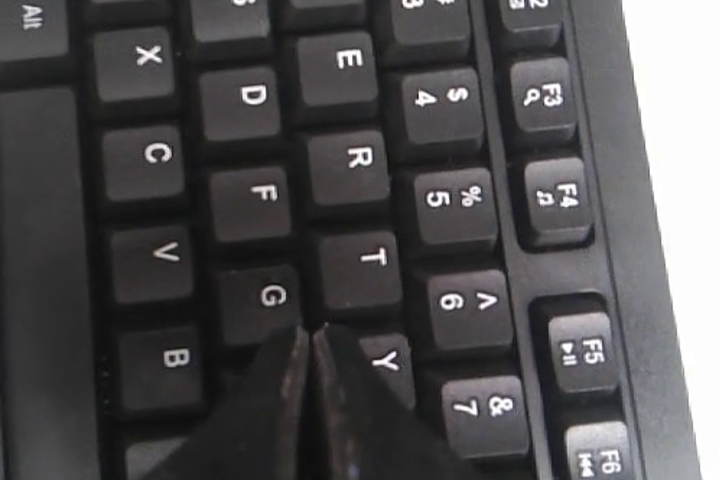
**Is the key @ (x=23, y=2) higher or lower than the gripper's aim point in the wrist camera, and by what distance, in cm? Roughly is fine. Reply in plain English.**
In the gripper's frame, the key @ (x=23, y=2) sits relative to its pointing line, up or down, at 6 cm up.

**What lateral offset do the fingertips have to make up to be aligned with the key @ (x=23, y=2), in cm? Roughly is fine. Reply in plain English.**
Measured sideways from the fingers, the position of the key @ (x=23, y=2) is 5 cm left.

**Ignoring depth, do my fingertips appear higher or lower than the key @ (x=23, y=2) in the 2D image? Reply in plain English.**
In the 2D image, the fingertips appear lower than the key @ (x=23, y=2).

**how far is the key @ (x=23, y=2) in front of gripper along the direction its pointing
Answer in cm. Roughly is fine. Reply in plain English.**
Along the gripper's pointing direction, the key @ (x=23, y=2) lies ahead of the fingertips by 4 cm.

